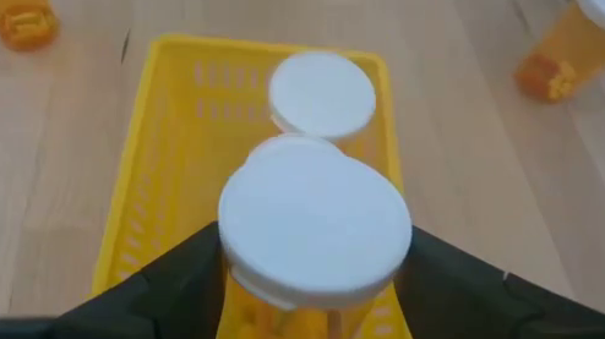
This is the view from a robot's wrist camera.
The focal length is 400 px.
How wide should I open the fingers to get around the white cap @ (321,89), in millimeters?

41

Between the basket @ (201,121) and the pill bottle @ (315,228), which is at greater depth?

basket

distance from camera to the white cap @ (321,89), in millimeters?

152

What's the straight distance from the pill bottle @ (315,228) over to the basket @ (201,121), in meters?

0.137

